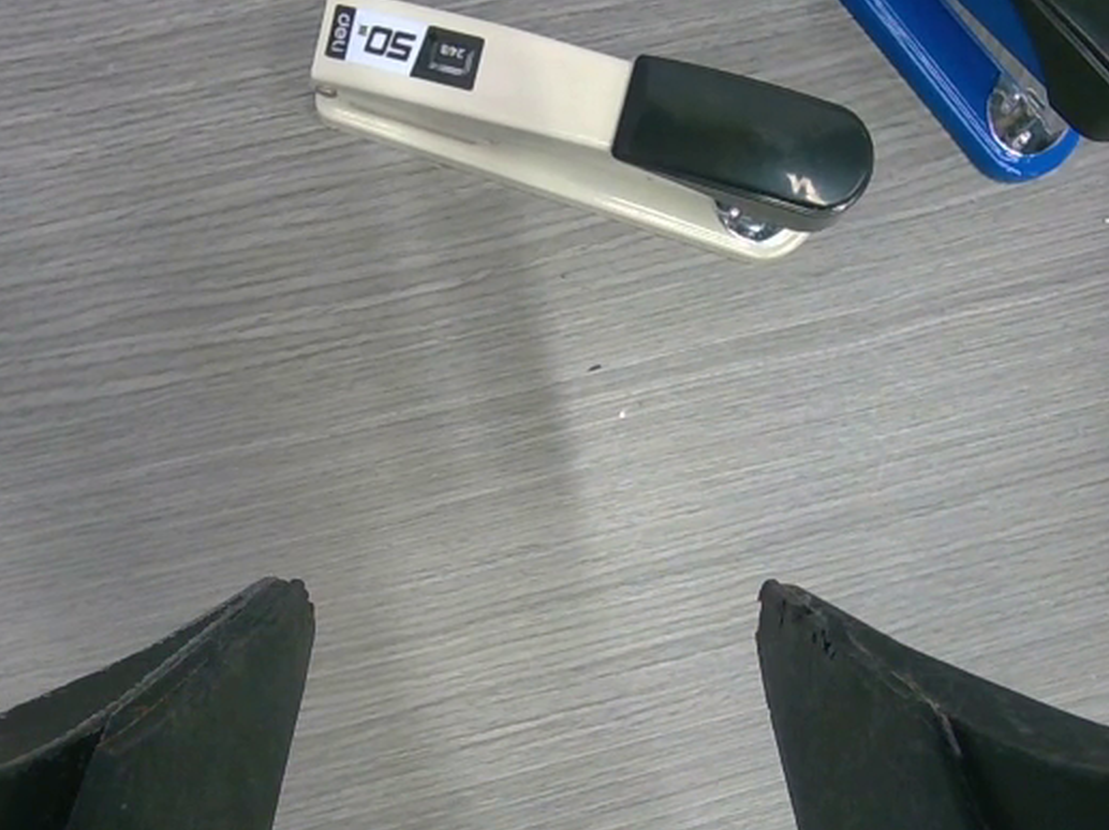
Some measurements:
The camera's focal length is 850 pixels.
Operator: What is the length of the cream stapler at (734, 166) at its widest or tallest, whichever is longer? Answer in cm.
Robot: 14.0
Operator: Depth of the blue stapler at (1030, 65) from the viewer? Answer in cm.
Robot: 21.9
